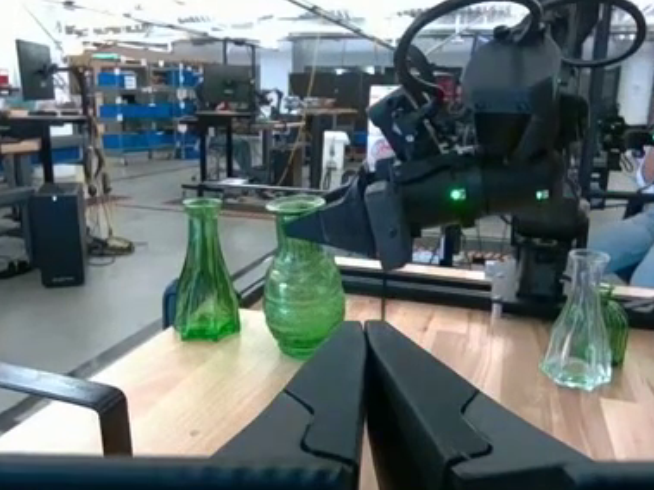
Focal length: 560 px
Q1. Which sits in front relative to the camera, pixel x=537, y=309 or pixel x=171, y=0?
A1. pixel x=537, y=309

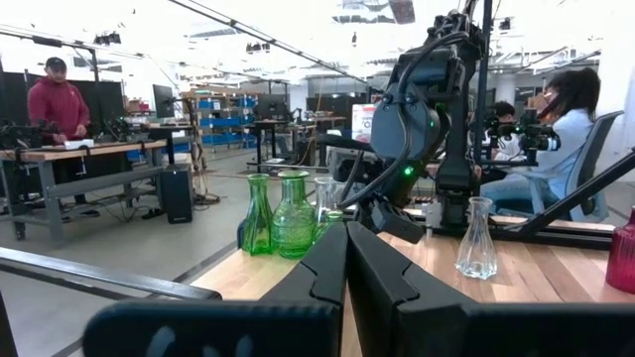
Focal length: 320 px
Q2. Which sits in front relative to the camera, pixel x=52, y=103 or pixel x=542, y=48?
A2. pixel x=52, y=103

